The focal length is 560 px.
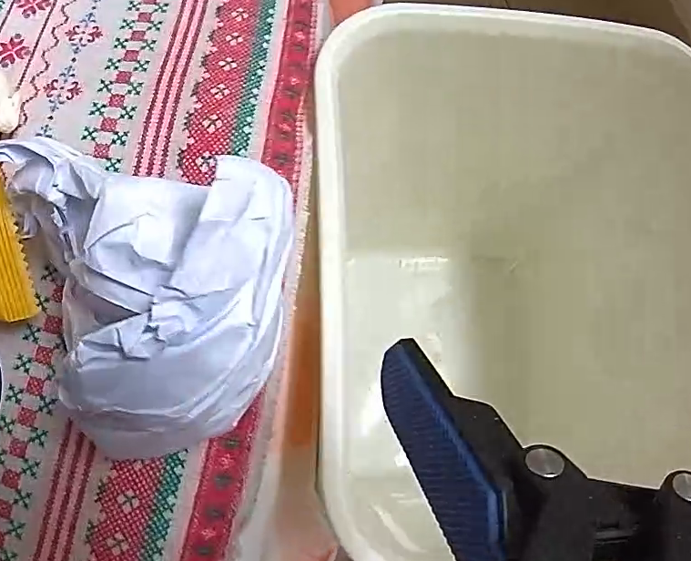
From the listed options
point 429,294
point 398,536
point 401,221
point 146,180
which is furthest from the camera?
point 429,294

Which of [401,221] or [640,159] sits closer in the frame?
[640,159]

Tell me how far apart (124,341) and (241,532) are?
0.085 meters

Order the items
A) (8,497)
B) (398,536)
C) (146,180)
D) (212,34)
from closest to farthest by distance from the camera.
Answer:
(146,180) < (8,497) < (398,536) < (212,34)

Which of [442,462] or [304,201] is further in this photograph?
[304,201]

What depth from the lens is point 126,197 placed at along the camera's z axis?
0.116m

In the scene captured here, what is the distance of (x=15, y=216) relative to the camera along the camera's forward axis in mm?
156

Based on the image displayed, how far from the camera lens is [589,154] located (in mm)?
321

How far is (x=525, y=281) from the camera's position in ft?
1.358

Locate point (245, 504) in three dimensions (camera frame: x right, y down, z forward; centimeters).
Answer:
(-2.7, 7.0, 16.3)

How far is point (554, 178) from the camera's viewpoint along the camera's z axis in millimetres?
351

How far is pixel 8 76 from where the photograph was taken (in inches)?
7.56

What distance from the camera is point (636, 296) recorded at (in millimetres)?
313

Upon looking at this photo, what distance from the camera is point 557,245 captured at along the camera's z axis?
0.395m

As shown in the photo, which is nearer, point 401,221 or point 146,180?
point 146,180

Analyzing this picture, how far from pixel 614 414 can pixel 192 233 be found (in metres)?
0.312

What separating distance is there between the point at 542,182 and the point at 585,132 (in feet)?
0.207

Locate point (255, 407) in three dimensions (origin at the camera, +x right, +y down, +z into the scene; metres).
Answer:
(-0.027, 0.040, 0.172)

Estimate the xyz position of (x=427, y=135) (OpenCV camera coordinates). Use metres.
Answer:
(0.046, -0.075, 0.292)

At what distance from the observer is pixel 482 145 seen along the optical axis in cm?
31.0

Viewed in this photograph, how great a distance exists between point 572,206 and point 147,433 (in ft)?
1.068

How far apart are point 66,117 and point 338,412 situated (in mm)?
149

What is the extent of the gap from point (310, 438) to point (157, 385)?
0.268 feet
